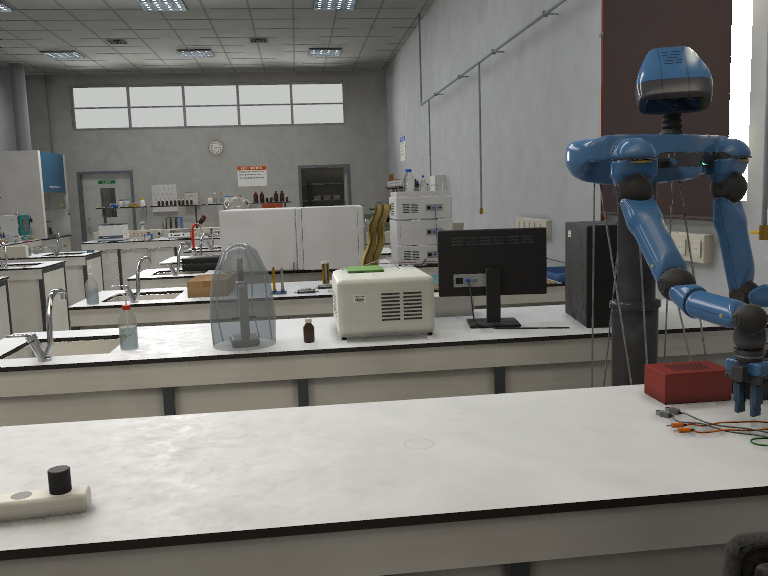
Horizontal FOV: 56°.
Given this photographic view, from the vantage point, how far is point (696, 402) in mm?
1962

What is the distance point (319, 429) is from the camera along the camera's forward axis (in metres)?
1.844

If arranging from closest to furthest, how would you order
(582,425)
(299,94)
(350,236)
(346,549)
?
(346,549) < (582,425) < (350,236) < (299,94)

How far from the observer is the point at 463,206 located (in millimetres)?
8732

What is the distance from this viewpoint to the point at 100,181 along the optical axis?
14.920 metres

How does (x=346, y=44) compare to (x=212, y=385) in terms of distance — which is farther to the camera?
(x=346, y=44)

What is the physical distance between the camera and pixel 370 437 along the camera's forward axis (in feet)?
5.807

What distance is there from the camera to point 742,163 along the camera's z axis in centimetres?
242.1

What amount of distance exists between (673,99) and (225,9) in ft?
28.976

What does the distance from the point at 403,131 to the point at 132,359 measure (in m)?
10.974

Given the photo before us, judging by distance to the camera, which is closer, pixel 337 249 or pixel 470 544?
pixel 470 544

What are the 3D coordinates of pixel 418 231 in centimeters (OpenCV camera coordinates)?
(28.0, -45.8, 590.8)

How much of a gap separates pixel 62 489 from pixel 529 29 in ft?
18.369

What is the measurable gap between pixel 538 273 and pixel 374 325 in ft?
2.523

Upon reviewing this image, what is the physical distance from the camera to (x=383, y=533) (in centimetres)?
133.8

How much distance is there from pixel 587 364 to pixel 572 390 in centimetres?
91.0

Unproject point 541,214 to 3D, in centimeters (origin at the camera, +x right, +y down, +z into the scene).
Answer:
(128.8, -60.1, 596.1)

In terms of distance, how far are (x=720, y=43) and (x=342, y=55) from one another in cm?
1091.8

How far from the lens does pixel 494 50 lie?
6675 millimetres

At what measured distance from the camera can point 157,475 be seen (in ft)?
5.152

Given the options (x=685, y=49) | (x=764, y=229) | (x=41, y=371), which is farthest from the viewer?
(x=764, y=229)

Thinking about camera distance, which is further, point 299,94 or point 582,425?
point 299,94

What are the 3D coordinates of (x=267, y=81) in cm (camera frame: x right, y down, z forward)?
(-239.2, -423.9, 1495.9)
